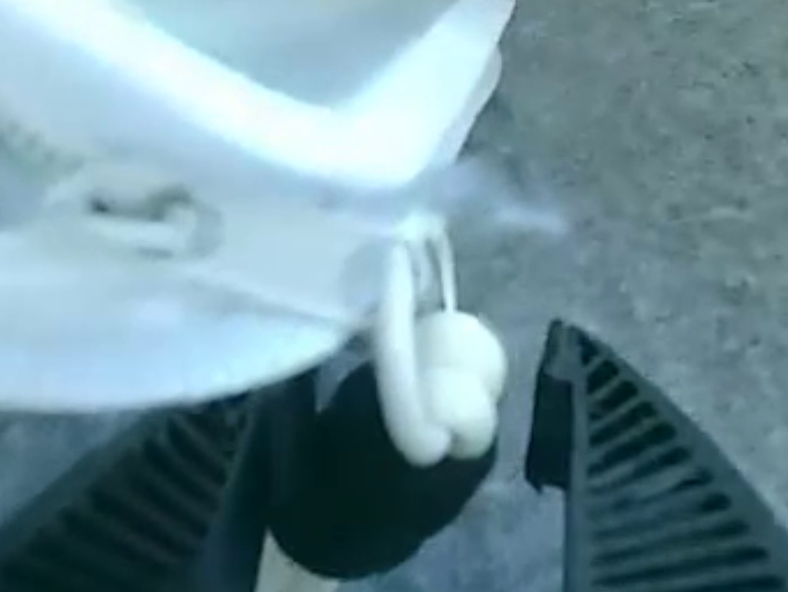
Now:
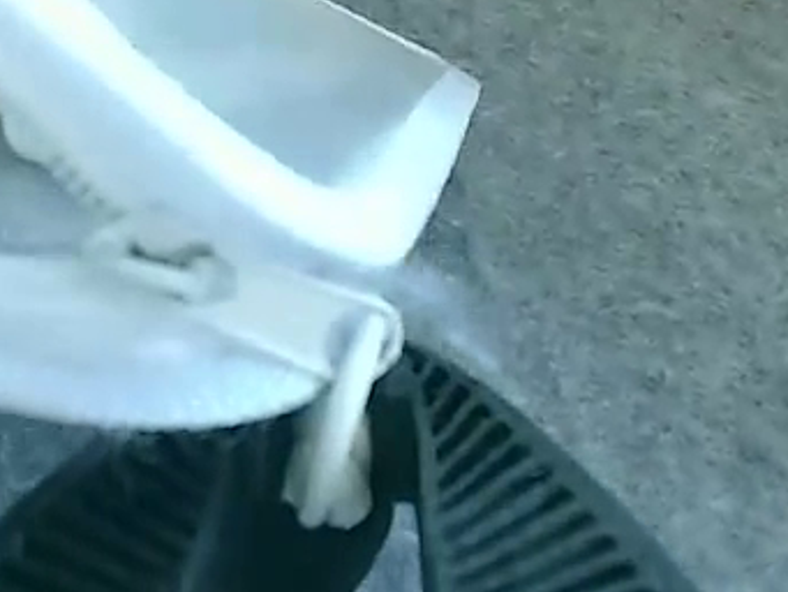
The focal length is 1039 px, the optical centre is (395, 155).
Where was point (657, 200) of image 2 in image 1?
[721, 97]
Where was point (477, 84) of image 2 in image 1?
out of view
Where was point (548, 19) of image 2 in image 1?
out of view
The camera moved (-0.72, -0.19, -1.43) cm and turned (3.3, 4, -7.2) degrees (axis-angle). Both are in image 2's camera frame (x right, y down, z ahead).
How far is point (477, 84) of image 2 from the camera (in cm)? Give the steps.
Same point in image 1: out of view, so can't triangulate
Depth by eye ≈ 29.2 cm
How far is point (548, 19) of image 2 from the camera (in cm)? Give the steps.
Same point in image 1: out of view, so can't triangulate
Depth by eye ≈ 32.4 cm
